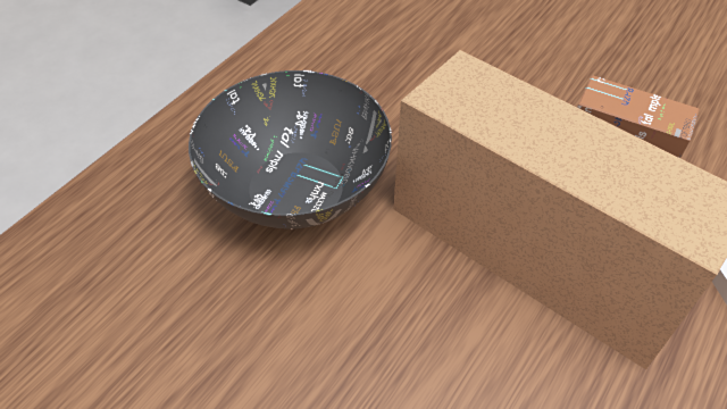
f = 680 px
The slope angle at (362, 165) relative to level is 50 deg.
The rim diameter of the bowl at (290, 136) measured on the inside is 13.0 centimetres.
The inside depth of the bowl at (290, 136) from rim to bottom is 5.1 centimetres.
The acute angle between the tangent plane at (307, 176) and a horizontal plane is 0 deg.
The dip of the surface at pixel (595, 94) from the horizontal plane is 0 deg.
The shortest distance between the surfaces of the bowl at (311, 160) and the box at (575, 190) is 0.5 centimetres.
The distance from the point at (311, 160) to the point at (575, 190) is 20.8 centimetres.
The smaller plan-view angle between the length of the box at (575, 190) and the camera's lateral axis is 40 deg.
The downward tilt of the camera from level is 51 deg.
